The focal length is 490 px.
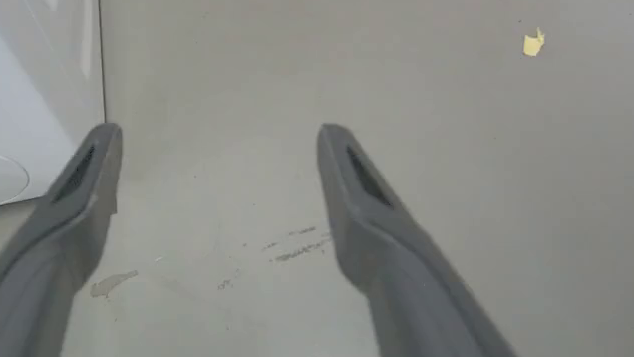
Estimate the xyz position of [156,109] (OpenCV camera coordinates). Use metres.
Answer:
(-0.185, -0.079, 0.539)

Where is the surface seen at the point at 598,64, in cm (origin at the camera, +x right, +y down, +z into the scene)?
(30.8, -12.9, 59.9)

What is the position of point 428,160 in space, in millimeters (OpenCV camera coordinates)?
(110, -21, 533)

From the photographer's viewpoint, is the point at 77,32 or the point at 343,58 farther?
the point at 343,58

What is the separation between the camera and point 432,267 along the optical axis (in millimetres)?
83

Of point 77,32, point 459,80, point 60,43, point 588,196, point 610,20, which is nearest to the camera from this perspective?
point 60,43

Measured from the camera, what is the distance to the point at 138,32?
589mm

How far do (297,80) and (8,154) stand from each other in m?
0.325

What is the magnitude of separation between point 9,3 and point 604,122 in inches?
22.49

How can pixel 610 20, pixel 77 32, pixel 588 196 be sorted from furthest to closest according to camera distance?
pixel 610 20 → pixel 588 196 → pixel 77 32

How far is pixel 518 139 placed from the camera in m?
0.550

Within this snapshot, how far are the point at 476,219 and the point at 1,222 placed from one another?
47.1 centimetres

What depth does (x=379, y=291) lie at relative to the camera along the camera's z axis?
3.41 inches

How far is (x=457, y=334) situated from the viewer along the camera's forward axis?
0.241 feet

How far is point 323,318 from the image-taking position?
45.4 cm

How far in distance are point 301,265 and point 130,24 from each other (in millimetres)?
384

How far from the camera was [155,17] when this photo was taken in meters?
0.601

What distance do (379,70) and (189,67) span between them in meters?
0.224

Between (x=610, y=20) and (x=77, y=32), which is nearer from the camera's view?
(x=77, y=32)

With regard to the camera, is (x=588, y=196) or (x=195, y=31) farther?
(x=195, y=31)

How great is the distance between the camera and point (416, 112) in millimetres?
558

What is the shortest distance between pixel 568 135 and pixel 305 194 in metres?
0.276

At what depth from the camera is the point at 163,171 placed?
1.656 ft
